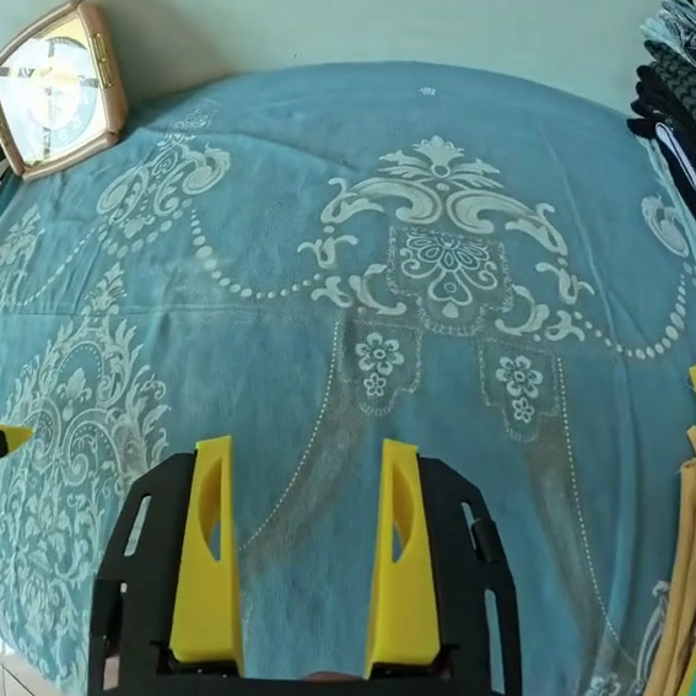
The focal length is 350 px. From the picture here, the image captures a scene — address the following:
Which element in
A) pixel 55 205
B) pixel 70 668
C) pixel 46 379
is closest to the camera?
pixel 70 668

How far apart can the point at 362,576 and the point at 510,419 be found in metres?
0.228

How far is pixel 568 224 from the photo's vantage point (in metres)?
0.476

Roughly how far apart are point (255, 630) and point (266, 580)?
0.061 meters

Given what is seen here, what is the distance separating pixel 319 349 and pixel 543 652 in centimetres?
42.4

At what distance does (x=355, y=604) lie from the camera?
280 millimetres

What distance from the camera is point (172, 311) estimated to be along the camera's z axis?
18.86 inches

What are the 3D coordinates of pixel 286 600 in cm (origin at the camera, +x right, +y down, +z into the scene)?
(-6.1, 25.7, 28.8)

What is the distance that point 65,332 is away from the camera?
0.508m

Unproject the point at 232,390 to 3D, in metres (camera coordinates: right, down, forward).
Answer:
(-0.141, 0.048, 0.408)

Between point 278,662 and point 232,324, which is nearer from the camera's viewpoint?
point 278,662

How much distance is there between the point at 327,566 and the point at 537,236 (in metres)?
0.513

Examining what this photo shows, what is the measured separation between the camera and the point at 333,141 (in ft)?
1.966

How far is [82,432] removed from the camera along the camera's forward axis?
41.2 cm

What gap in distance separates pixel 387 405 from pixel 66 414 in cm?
49.0

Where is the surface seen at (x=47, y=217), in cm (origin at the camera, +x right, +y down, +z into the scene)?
(-77.7, -42.3, 71.6)

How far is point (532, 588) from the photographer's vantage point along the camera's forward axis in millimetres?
266

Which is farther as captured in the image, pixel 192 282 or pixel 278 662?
pixel 192 282

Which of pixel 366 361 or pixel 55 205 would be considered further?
pixel 55 205

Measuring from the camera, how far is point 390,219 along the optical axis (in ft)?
1.640

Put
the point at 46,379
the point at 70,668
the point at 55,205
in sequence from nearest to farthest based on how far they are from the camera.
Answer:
1. the point at 70,668
2. the point at 46,379
3. the point at 55,205

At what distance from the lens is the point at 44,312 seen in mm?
546

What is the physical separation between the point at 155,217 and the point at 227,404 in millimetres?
432
